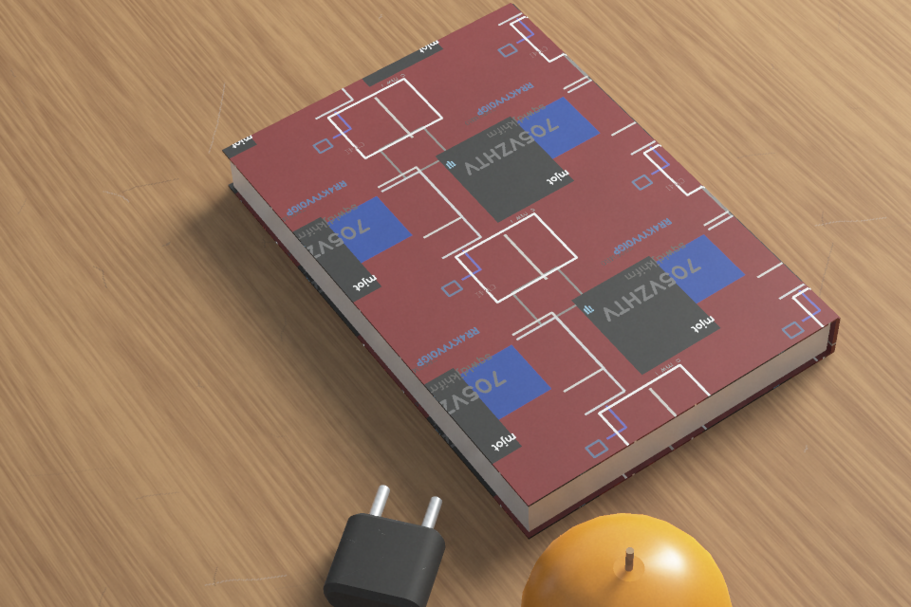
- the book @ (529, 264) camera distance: 80.0cm
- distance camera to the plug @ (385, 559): 73.0cm
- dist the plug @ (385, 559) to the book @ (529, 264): 13.3cm
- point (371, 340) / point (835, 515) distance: 18.0cm
